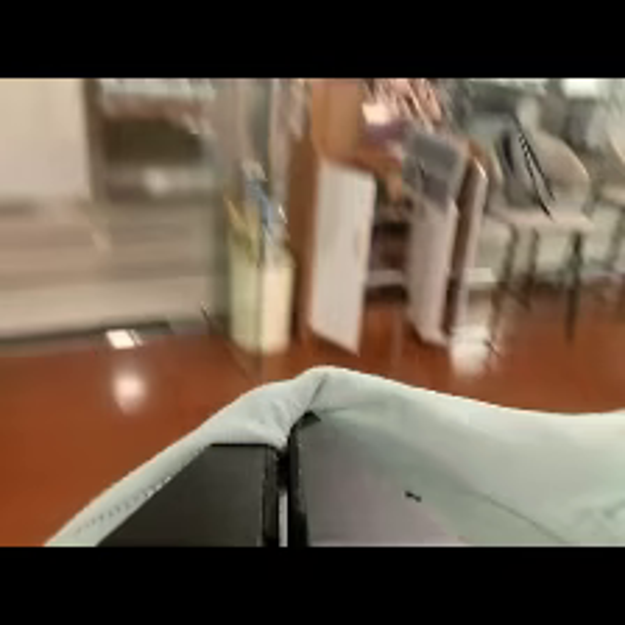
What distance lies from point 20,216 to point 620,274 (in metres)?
3.84

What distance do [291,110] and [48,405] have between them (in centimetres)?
180.8

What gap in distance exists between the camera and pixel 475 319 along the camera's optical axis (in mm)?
4324

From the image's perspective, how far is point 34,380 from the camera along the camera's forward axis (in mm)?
3360

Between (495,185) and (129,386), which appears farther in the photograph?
(495,185)

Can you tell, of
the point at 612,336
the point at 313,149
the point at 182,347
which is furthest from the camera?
the point at 612,336

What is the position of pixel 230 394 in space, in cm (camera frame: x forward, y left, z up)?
(337.9, 30.6, -36.1)

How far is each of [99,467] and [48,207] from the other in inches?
53.47

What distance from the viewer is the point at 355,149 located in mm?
3276

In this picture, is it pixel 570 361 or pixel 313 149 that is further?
pixel 570 361

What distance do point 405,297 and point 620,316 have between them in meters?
1.77

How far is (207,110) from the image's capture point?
3.34 meters

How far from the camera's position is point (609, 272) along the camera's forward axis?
458.9 cm

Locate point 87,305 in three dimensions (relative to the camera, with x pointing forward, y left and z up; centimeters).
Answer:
(362.6, 109.8, 9.6)

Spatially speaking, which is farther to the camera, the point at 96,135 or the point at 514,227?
the point at 514,227

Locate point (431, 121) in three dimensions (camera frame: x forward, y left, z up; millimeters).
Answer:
(3408, -712, 1028)

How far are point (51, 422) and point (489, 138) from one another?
2727 mm

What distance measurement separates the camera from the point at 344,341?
143.86 inches

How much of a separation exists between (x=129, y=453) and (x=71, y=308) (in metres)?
1.06

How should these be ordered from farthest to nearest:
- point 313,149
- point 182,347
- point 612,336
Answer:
1. point 612,336
2. point 182,347
3. point 313,149

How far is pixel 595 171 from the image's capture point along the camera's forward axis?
412.4cm

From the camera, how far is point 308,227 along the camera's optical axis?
343.9cm

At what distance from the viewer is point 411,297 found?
3857 mm
